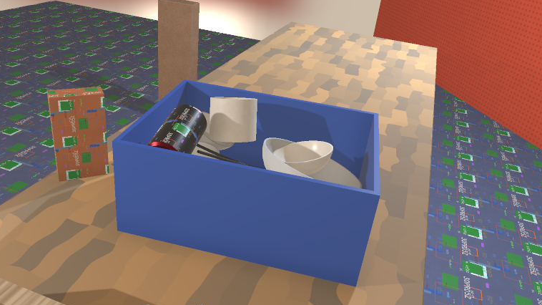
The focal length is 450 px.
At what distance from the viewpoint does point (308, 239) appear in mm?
688

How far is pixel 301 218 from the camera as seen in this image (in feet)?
2.21

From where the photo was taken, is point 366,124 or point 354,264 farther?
point 366,124

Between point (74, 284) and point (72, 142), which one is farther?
point (72, 142)

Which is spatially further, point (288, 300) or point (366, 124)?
point (366, 124)

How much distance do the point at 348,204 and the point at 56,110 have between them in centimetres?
53.5

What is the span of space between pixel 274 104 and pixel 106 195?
14.45 inches

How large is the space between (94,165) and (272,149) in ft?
1.17

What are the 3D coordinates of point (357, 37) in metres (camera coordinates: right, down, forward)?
(0.406, -0.541, 2.146)

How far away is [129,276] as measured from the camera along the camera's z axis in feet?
2.22

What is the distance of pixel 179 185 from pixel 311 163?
218mm

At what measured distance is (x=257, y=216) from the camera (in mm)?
688

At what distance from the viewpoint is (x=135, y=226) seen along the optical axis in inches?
29.44

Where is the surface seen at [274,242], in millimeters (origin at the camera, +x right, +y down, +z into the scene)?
(6, 138, 704)

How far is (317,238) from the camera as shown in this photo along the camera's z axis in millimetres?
685

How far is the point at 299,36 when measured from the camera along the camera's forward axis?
205.6 cm

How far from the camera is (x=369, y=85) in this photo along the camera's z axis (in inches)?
61.27
